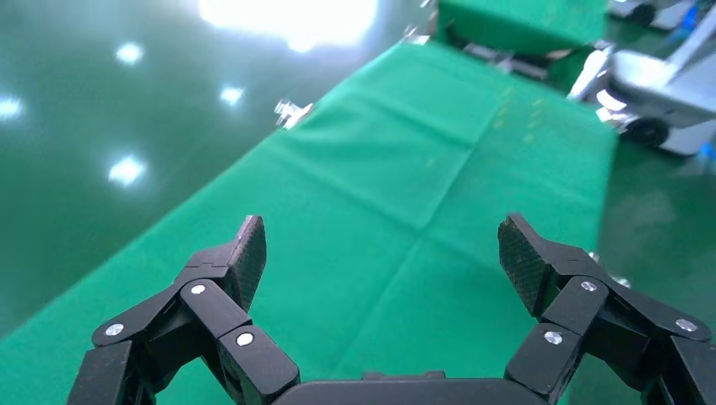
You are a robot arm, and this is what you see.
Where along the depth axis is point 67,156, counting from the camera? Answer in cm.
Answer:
55.5 cm
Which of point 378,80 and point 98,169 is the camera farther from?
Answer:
point 378,80
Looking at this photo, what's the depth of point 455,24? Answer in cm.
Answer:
134.2 cm
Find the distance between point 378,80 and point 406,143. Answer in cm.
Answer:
21.1 cm
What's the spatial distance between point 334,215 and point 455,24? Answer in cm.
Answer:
110.0 cm
